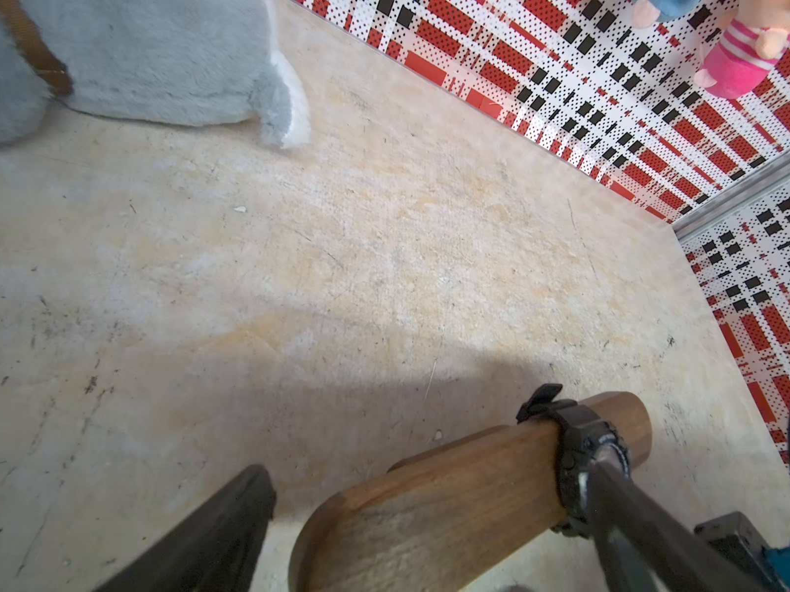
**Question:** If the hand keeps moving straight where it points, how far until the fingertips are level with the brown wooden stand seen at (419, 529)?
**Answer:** approx. 19 millimetres

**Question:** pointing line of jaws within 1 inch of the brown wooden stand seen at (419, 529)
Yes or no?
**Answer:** no

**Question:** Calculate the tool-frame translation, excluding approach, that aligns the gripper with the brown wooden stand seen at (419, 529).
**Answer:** 3 millimetres left and 56 millimetres down

